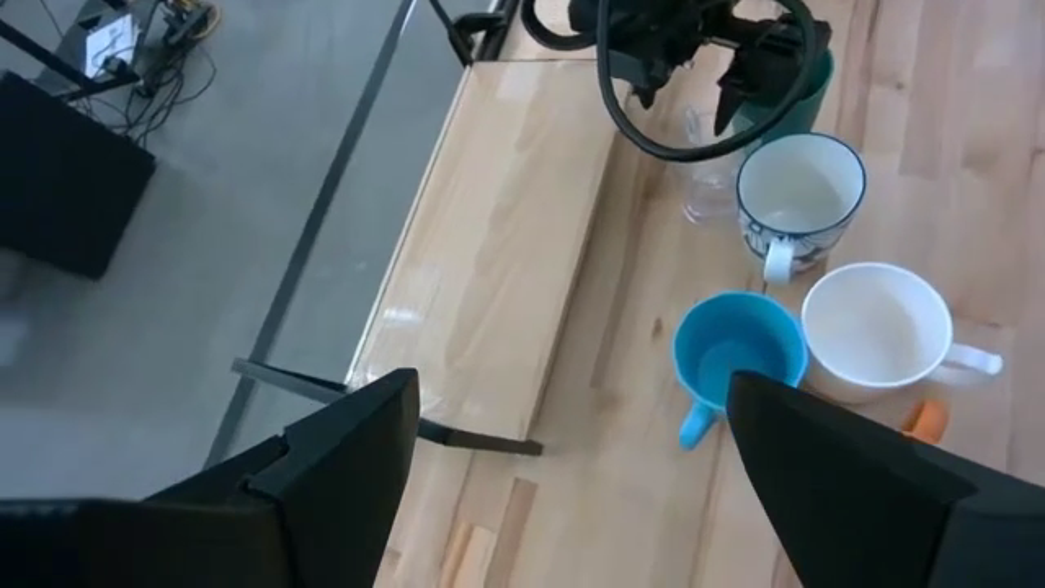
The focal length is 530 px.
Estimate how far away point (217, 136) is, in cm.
228.2
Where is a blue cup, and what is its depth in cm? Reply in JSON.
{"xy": [738, 334], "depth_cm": 43.2}
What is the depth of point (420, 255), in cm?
54.9
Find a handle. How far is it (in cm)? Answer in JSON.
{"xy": [977, 366], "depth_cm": 32.9}
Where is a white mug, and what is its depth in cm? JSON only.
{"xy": [876, 316], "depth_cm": 35.9}
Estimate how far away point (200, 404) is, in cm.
181.8
